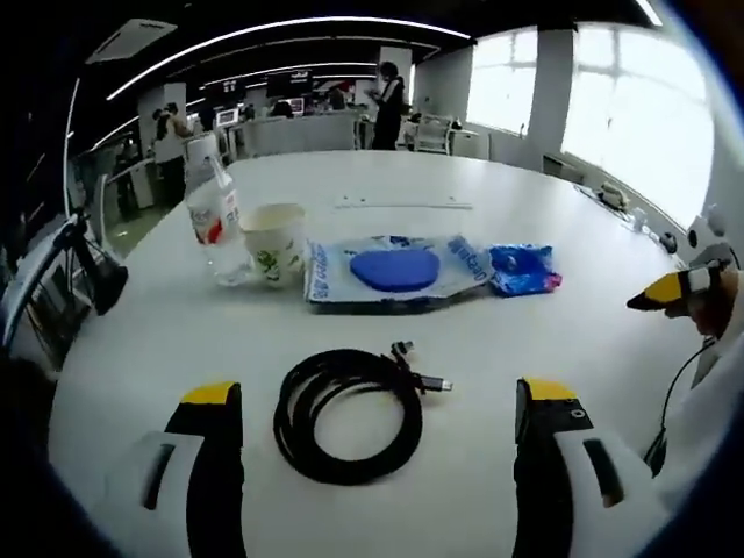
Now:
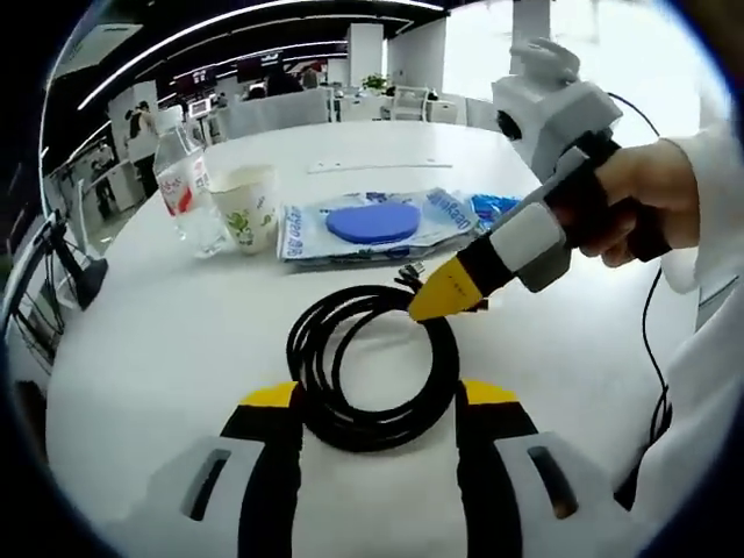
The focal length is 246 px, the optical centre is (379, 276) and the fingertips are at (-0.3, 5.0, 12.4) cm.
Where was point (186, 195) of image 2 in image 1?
[216, 227]
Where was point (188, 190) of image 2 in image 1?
[219, 222]
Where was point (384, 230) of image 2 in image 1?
[405, 279]
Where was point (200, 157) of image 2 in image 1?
[232, 191]
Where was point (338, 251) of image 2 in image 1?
[362, 298]
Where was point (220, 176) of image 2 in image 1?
[251, 213]
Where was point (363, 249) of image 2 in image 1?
[385, 298]
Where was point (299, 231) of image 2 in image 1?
[324, 273]
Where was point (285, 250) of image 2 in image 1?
[311, 292]
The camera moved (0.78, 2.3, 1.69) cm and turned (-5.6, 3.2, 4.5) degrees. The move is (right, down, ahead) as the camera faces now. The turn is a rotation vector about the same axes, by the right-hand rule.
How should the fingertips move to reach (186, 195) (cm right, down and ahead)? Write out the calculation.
Match in image 1: (216, 227)
Lens distortion: too large to triangulate
Depth: about 17.6 cm
Right of the camera: about -18.9 cm
Down from the camera: about -7.9 cm
Offset = (right, down, depth) - fingertips = (-18.9, -7.9, 17.6) - (-0.3, 5.0, 12.4) = (-18.6, -12.9, 5.2) cm
If I closed now, would that point be between the fingertips? no
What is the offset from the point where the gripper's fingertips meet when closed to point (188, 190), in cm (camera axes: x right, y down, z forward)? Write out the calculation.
Match in image 1: (219, 222)
Lens distortion: too large to triangulate
Depth: about 17.5 cm
Right of the camera: about -18.6 cm
Down from the camera: about -8.4 cm
Offset = (right, down, depth) - fingertips = (-18.6, -8.4, 17.5) - (-0.3, 5.0, 12.4) = (-18.3, -13.4, 5.1) cm
If I closed now, would that point be between the fingertips? no
